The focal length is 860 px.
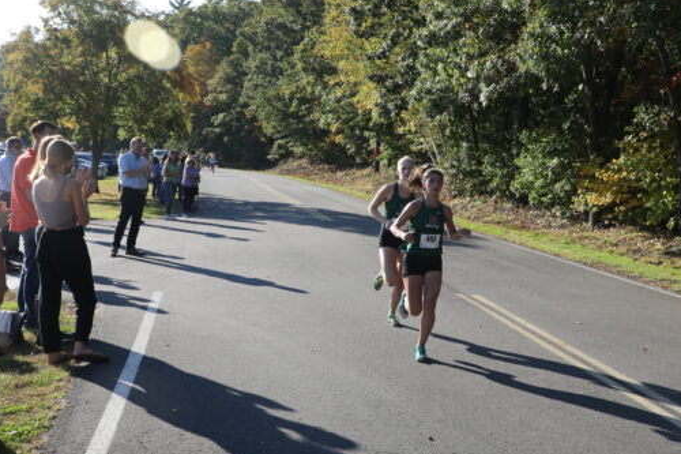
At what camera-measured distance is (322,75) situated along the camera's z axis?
6387 centimetres

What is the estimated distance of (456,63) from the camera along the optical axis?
87.2ft

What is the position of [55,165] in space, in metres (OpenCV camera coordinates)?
(-2.52, -0.54, 8.13)

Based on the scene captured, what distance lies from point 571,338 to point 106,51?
89.6ft

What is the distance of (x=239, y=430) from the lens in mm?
6536

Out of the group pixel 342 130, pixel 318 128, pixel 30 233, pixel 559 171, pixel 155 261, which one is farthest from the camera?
pixel 318 128

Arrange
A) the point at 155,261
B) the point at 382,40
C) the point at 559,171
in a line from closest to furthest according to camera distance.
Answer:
1. the point at 155,261
2. the point at 559,171
3. the point at 382,40

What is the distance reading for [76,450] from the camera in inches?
237

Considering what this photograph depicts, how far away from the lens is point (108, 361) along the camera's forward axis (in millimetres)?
8493

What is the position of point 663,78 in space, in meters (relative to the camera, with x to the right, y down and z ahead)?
(7.50, -3.46, 19.31)

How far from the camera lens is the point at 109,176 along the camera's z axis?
2079 inches

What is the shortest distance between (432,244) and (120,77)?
88.6ft

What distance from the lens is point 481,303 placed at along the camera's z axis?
12187 mm

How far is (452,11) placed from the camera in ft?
83.1

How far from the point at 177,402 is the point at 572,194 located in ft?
65.9

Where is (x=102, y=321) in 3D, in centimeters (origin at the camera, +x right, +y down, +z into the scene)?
(-273, 111, 1048)

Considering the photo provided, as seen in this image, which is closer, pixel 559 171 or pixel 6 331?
pixel 6 331

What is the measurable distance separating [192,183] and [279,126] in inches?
2038

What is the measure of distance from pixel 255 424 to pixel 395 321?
13.2 ft

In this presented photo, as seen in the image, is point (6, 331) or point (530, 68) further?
point (530, 68)

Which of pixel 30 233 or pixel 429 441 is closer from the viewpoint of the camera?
pixel 429 441

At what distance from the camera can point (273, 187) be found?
4745 centimetres

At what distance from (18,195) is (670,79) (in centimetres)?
1507
